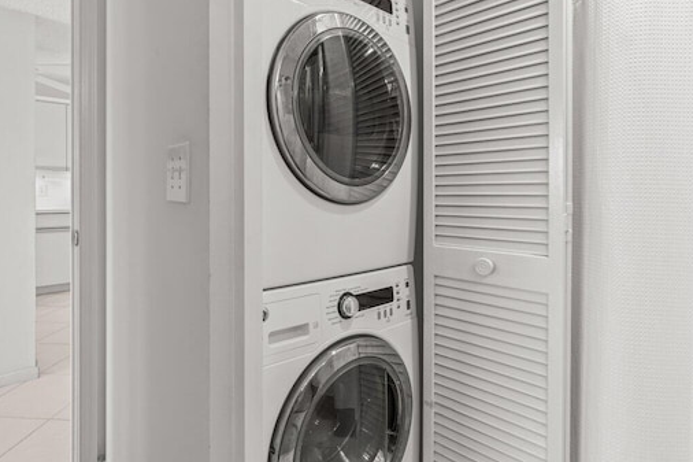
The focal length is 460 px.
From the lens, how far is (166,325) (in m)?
1.09

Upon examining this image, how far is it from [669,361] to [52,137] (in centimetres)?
545

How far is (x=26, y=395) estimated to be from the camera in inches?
97.2

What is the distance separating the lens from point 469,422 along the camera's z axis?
1.29 meters

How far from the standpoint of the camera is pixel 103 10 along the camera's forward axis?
1.64 m

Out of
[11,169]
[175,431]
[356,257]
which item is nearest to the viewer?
[175,431]

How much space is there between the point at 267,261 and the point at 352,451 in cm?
63

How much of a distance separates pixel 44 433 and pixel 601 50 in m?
2.62

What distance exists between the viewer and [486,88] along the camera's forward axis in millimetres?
1218

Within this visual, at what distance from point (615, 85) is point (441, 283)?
25.6 inches

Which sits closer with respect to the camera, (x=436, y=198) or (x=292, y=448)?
(x=292, y=448)

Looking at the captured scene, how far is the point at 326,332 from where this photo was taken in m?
1.15

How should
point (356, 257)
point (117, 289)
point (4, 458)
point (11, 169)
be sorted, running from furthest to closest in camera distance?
point (11, 169)
point (4, 458)
point (117, 289)
point (356, 257)

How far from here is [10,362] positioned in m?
2.59

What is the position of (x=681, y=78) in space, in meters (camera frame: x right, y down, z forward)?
(0.73, -0.33, 1.04)

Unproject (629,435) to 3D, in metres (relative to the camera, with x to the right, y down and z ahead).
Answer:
(0.63, 0.46, 1.10)

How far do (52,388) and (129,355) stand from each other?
64.9 inches

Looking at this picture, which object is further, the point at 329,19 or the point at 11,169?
the point at 11,169

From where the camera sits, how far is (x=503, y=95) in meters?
1.19

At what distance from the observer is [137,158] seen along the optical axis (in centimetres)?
126

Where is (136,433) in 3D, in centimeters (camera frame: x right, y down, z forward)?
(-61, 59, 132)

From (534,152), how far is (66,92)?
5377 mm

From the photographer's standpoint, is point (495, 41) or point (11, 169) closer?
point (495, 41)
